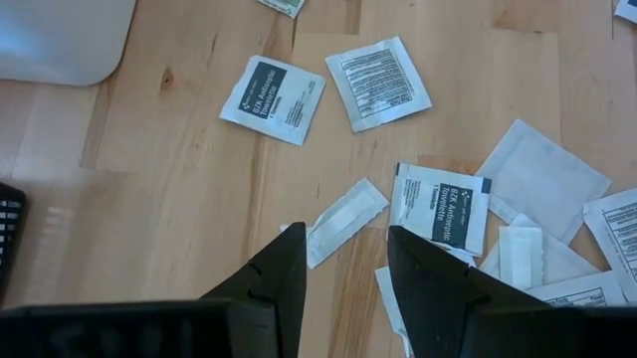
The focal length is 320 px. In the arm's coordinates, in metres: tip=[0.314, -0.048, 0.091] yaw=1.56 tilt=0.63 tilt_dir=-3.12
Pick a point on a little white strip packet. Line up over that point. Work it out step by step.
Little white strip packet: pixel (342, 219)
Where the gripper would land: (341, 253)
Gap right in the picture ≈ 0.001 m
Gap up in the picture ≈ 0.020 m
Picture right, in the arm's axes = (cos(yaw), sin(yaw)) = (cos(1.56), sin(1.56)) = (0.011, 1.000)
Picture up, in the arm's axes = (-sin(yaw), cos(yaw)) = (-1.000, 0.011)
Move = gap right * picture right + gap up * picture up = 0.001 * (0.011, 1.000) + 0.020 * (-1.000, 0.011) = (-0.020, 0.001) m
Target = tip + move = (0.314, -0.048) + (-0.020, 0.001) = (0.294, -0.047) m
Distance to move = sqrt((-0.020)^2 + 0.001^2) = 0.02002 m
Lined up already (within 0.02 m)? 0.02002 >= 0.02, so no
